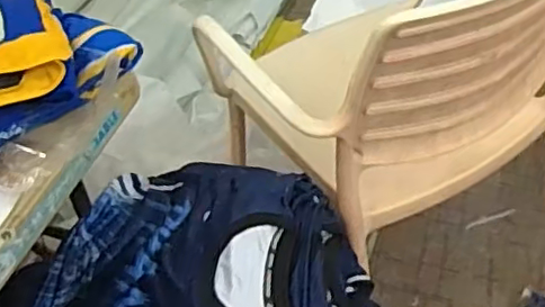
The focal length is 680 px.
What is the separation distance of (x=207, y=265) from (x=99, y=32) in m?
0.307

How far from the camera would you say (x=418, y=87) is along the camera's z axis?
86.0cm

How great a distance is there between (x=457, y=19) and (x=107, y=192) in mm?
546

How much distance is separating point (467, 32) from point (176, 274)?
1.492 ft

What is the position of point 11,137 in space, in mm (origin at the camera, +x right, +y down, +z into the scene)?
(-276, -17, 709)

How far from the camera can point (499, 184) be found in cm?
154.9

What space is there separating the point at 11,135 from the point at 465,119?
23.23 inches

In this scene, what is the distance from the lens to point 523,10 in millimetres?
820

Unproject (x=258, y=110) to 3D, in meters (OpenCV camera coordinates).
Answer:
(-0.025, -0.076, 1.182)

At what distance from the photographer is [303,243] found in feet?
2.714

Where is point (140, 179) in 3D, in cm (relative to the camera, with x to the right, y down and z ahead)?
(-20.7, 3.9, 105.9)

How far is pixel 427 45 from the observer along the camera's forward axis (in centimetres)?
79.6

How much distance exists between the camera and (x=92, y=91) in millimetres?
771

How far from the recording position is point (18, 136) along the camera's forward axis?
71.6 centimetres

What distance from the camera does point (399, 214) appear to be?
1.030 meters

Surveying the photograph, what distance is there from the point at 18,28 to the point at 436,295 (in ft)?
3.172

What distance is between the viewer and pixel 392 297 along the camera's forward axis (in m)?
1.381

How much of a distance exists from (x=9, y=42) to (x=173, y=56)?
3.034ft
